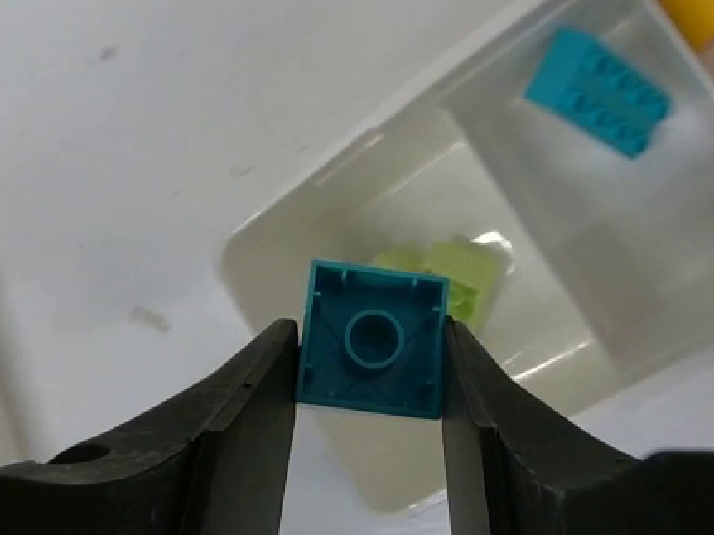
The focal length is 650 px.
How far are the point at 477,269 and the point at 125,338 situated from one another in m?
0.246

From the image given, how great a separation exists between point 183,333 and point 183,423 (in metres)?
0.335

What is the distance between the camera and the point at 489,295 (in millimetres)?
332

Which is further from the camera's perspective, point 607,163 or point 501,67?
point 607,163

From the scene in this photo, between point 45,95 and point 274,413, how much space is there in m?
0.392

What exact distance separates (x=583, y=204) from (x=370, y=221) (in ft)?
0.368

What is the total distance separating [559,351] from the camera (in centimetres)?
32.2

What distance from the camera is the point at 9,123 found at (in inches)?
17.63

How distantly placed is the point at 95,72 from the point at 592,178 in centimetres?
30.9

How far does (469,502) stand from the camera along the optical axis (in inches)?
3.43

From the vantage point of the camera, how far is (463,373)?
0.109 meters

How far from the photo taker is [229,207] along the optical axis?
0.389 metres

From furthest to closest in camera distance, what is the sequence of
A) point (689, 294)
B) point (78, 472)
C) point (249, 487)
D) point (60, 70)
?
point (60, 70) → point (689, 294) → point (249, 487) → point (78, 472)

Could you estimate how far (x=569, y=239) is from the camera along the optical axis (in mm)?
316

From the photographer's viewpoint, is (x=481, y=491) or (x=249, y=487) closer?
(x=481, y=491)

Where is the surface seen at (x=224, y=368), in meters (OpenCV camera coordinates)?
(-0.023, 0.017, 0.113)

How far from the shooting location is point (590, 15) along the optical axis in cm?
25.8

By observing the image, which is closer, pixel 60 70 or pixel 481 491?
pixel 481 491

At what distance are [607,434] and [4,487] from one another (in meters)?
0.323

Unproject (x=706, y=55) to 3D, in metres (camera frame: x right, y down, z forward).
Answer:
(0.157, -0.095, 0.280)

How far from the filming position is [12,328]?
0.469m

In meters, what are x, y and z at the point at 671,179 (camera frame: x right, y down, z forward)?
(0.147, -0.041, 0.294)

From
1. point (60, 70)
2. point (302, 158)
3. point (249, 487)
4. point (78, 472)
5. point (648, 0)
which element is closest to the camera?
point (78, 472)
